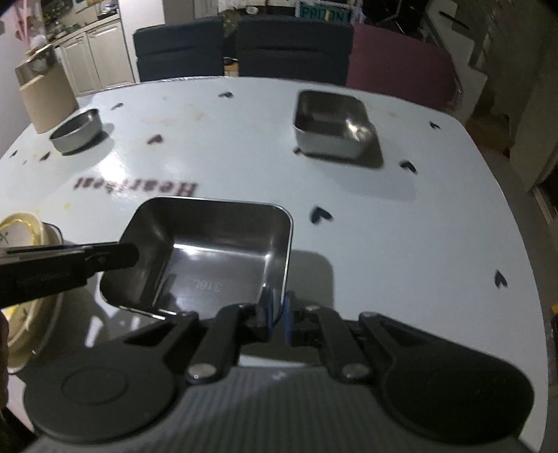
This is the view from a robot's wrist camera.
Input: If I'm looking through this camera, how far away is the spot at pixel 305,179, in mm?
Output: 334 mm.
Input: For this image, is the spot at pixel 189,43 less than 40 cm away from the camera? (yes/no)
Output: No.
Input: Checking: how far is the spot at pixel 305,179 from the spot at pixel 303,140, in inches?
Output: 2 in.
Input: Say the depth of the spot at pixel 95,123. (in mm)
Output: 351 mm.
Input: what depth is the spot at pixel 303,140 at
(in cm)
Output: 33 cm.
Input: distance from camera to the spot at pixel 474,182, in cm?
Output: 36 cm.
